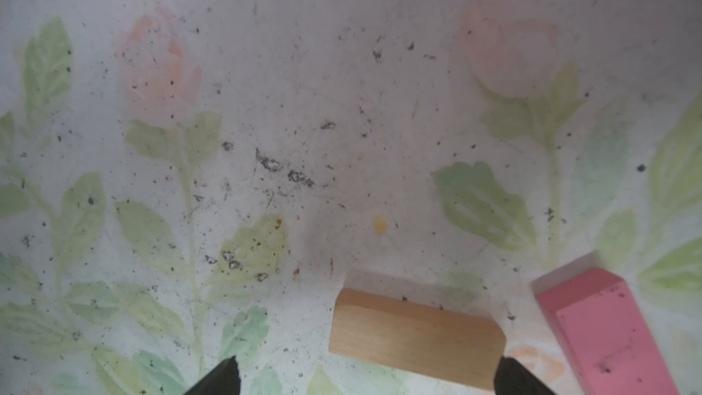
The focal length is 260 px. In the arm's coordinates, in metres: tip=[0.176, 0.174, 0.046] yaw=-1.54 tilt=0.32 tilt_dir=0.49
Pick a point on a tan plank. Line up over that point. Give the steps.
Tan plank: pixel (416, 337)
Spot straight below the gripper: (373, 334)
Offset right in the image ≈ 0.019 m
Offset up in the image ≈ -0.001 m
Image right, in the arm's axes = (cos(yaw), sin(yaw)) = (cos(-1.54), sin(-1.54)) = (0.031, -1.000)
Image up, in the arm's axes = (-sin(yaw), cos(yaw)) = (1.000, 0.031)
Move = offset right × image right + offset up × image up = 0.019 × (0.031, -1.000) + (-0.001) × (1.000, 0.031) = (0.000, -0.019) m
New position = tip + move = (0.176, 0.174) + (0.000, -0.019) = (0.176, 0.155) m
Length of the move = √(0.000² + (-0.019)²) = 0.019 m
Already lined up (within 0.02 m)? 0.019 < 0.02, so yes
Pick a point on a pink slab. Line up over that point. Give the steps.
Pink slab: pixel (609, 349)
Spot straight below the gripper: (373, 334)
Offset right in the image ≈ 0.096 m
Offset up in the image ≈ 0.000 m
Image right, in the arm's axes = (cos(yaw), sin(yaw)) = (cos(-1.54), sin(-1.54)) = (0.031, -1.000)
Image up, in the arm's axes = (-sin(yaw), cos(yaw)) = (1.000, 0.031)
Move = offset right × image right + offset up × image up = 0.096 × (0.031, -1.000) + 0.000 × (1.000, 0.031) = (0.003, -0.096) m
New position = tip + move = (0.176, 0.174) + (0.003, -0.096) = (0.179, 0.078) m
Length of the move = √(0.003² + (-0.096)²) = 0.096 m
Already lined up (within 0.02 m)? 0.096 ≥ 0.02, so no
